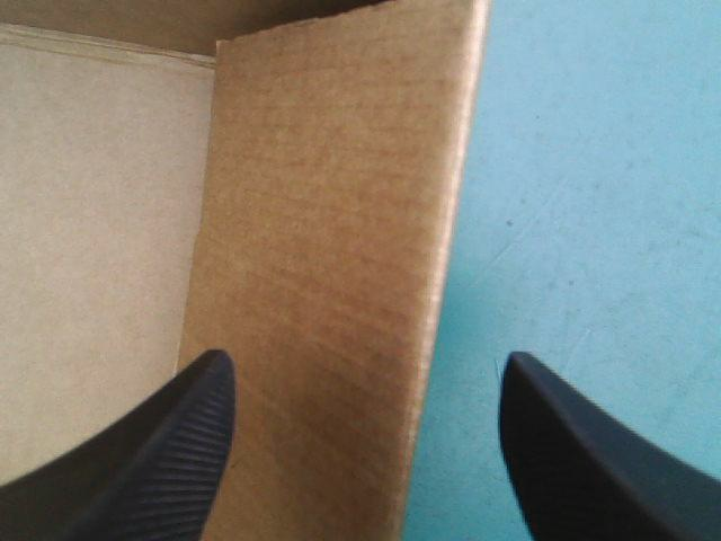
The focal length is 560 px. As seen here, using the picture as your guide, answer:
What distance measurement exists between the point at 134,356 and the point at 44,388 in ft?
0.121

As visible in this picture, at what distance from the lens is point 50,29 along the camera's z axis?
0.206 metres

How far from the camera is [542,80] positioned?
0.664 feet

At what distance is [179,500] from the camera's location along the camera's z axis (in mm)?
92

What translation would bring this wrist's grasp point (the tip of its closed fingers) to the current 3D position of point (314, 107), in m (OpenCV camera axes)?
(-0.012, -0.064, 0.009)

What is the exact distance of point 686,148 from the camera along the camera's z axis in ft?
0.662

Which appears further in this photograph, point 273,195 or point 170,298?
point 170,298

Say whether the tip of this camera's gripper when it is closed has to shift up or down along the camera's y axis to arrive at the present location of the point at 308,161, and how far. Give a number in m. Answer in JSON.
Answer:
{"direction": "up", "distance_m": 0.052}

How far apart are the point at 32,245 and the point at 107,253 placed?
0.029 metres

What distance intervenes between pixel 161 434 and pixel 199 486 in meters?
0.022

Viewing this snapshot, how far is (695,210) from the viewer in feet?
0.665

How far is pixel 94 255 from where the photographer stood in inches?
8.33

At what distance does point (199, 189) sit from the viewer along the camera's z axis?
0.209 metres

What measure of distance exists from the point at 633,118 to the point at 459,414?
0.412 feet

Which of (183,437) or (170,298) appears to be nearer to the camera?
(183,437)

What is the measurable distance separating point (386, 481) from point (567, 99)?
0.512 ft

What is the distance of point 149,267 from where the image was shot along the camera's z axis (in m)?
0.211

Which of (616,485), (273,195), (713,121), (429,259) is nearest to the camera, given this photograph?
(616,485)

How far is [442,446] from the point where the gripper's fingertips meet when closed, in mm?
105

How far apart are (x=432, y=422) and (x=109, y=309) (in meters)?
0.129

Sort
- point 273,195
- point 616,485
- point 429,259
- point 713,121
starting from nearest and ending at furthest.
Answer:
point 616,485
point 429,259
point 273,195
point 713,121

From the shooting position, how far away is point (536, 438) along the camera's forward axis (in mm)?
100

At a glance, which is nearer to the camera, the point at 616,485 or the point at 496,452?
the point at 616,485

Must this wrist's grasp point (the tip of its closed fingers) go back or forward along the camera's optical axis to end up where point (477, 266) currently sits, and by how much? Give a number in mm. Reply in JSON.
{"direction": "forward", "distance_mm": 85}

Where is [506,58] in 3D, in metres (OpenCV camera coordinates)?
(0.053, -0.067, 0.203)

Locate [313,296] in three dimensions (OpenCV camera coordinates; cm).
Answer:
(-1.0, 1.2, 12.5)

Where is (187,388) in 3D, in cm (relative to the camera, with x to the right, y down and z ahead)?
(-3.0, 2.5, 9.9)
